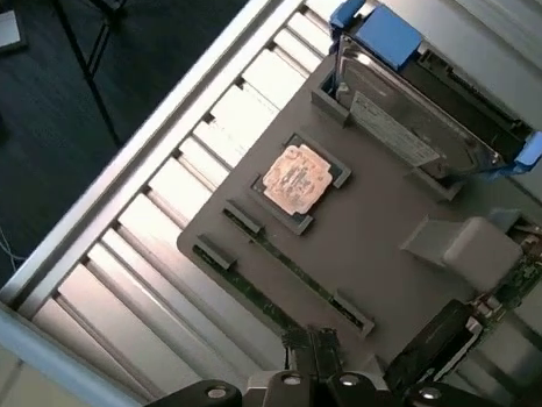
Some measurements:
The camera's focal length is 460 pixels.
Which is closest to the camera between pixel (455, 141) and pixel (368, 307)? Pixel (455, 141) is in front.
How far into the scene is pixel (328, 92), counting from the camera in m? I'd estimate 0.338 metres.
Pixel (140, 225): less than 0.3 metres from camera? No.
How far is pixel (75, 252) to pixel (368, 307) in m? Straight line: 0.248 metres.
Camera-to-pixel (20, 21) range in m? Roughly 1.304 metres.
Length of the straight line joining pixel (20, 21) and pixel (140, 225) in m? About 1.227 metres apart.
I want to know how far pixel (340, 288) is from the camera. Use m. About 0.359 metres.
